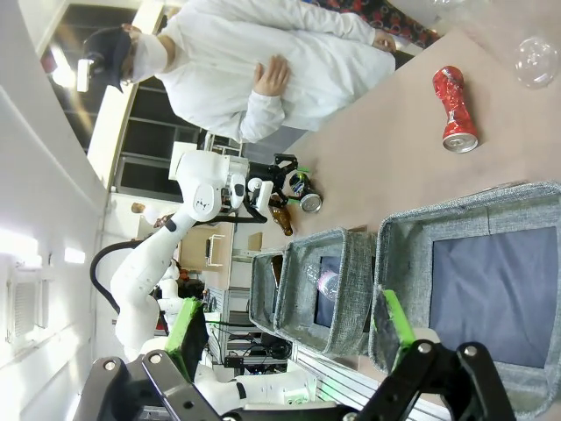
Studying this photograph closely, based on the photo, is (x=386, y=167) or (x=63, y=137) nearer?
(x=386, y=167)

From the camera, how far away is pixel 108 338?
15.593 feet

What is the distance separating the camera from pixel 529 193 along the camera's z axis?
0.242 metres

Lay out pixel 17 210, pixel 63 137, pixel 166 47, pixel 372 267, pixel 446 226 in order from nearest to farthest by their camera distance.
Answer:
pixel 446 226, pixel 372 267, pixel 166 47, pixel 17 210, pixel 63 137

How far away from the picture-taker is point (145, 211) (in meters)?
5.085

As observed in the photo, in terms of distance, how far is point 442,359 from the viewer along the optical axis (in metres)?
0.097

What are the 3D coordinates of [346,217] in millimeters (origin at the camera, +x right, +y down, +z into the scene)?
(147, 1, 699)

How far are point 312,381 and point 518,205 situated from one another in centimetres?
87.6

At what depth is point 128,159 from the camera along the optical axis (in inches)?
198.56

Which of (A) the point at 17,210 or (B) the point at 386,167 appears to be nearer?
(B) the point at 386,167

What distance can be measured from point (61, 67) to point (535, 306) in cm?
502.4

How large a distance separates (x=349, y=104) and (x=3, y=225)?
2572 mm

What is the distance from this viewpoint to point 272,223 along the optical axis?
3.780ft

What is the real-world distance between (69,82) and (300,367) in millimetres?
4730

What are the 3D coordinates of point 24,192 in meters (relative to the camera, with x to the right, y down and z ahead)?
(-2.217, -0.210, 2.120)

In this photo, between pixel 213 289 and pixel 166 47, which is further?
pixel 213 289

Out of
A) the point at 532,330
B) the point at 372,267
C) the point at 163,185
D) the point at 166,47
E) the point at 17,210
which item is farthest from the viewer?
the point at 163,185

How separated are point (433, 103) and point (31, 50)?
8.807ft

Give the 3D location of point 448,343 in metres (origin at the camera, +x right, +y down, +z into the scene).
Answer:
(0.234, 0.176, 0.378)

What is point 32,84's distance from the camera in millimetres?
1854

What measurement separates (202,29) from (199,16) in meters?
0.040

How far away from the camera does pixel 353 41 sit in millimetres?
748

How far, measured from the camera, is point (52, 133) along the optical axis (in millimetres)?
2463
